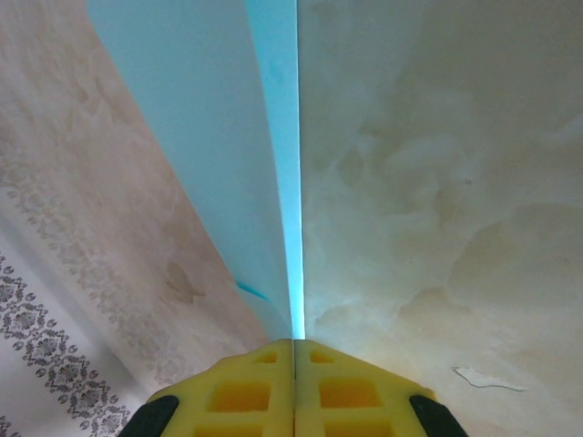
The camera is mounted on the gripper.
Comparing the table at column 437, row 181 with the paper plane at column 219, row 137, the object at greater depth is the paper plane.
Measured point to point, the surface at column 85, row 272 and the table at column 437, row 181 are sixteen inches apart.
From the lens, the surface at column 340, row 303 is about five inches away.
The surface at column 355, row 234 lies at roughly four inches from the camera.
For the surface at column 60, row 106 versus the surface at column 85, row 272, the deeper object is the surface at column 85, row 272.
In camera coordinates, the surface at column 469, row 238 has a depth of three inches.
